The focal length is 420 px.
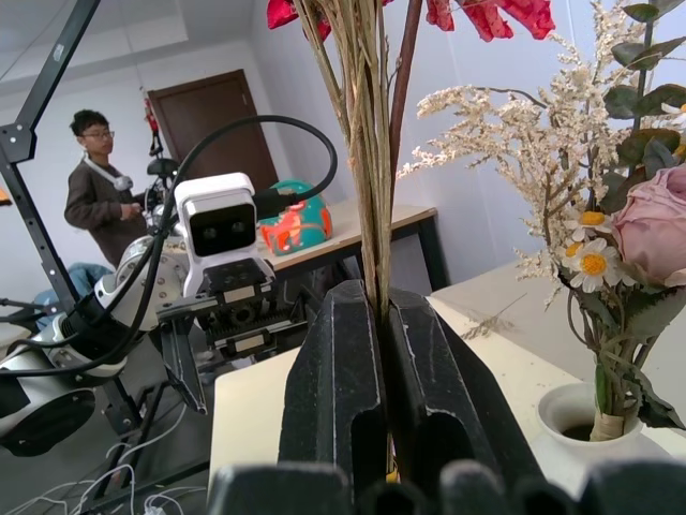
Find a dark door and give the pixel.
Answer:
[209, 122]

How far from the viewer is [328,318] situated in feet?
0.25

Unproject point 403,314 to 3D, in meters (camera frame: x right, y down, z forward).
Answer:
(0.012, 0.011, 0.077)

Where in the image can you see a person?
(94, 188)

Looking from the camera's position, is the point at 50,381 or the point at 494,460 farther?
the point at 50,381

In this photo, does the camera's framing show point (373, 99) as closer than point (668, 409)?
Yes

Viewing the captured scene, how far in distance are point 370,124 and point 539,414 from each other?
0.758 ft

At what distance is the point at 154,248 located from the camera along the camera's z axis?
0.29 m

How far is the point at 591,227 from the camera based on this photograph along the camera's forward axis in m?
0.20

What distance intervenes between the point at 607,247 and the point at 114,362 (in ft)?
1.15

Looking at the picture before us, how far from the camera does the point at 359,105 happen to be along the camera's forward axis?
7.8cm

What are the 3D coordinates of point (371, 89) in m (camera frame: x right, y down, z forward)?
(0.006, -0.031, 0.078)

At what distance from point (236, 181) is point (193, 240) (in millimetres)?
47

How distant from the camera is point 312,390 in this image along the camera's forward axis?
63 millimetres

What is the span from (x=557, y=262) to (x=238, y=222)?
0.19 meters

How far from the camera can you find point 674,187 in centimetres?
17.0

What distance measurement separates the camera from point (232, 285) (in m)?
0.27

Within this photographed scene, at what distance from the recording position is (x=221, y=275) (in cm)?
27.9

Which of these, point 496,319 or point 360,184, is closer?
point 360,184
